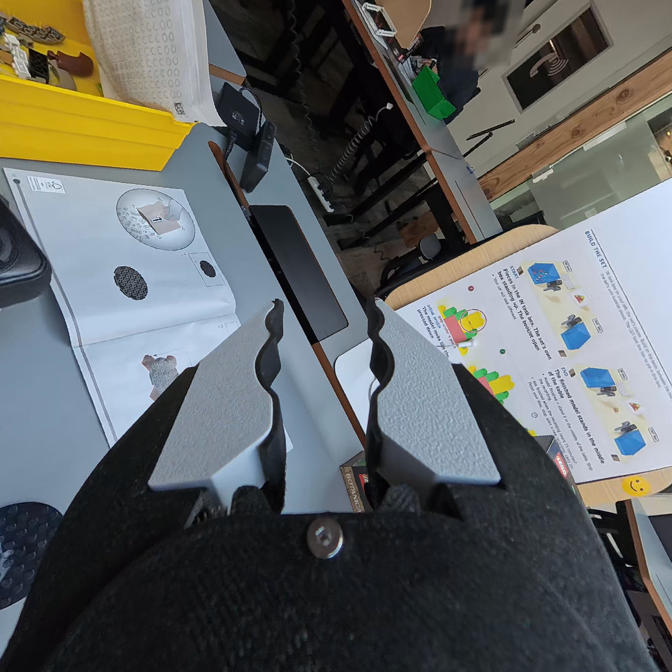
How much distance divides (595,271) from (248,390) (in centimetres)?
40.3

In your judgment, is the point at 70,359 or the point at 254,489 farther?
the point at 70,359

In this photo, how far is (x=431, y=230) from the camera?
257.8cm

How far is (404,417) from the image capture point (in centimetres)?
7.7

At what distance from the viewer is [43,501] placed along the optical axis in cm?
23.4

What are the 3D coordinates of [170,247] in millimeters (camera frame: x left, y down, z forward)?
(208, -113, 373)

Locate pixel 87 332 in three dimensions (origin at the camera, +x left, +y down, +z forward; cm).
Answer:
(23.5, -0.4, 28.0)

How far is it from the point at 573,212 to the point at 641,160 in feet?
1.997

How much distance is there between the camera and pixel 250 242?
1.534ft

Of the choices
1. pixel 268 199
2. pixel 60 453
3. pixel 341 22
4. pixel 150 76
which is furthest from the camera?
pixel 341 22

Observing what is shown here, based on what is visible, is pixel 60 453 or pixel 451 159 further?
pixel 451 159

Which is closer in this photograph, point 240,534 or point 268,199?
point 240,534

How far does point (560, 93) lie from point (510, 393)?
175.78 inches

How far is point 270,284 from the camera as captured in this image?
1.536ft

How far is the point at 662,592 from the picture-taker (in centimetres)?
155.1

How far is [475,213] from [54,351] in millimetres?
1799

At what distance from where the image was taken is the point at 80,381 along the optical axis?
10.68 inches

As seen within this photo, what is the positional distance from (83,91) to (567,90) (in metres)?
4.566

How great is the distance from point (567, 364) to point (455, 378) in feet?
1.158

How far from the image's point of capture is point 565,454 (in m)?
0.373

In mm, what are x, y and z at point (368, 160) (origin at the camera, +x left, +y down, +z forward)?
(-277, -1493, 2520)

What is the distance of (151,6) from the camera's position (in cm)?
27.3

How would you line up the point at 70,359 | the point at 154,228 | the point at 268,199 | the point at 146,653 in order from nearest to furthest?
the point at 146,653, the point at 70,359, the point at 154,228, the point at 268,199
